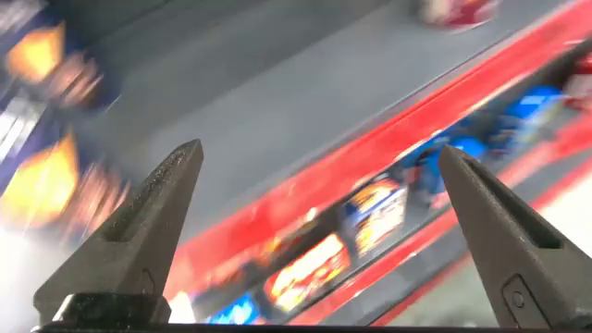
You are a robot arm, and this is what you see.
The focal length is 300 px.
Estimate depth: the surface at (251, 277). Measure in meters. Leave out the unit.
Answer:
0.606
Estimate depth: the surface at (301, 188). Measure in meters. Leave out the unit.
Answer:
0.254
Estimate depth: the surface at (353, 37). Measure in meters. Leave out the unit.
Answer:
0.339
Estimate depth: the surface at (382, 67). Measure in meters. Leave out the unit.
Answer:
0.304
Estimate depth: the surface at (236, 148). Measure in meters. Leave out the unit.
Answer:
0.278
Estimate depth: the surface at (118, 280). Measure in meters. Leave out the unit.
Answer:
0.068
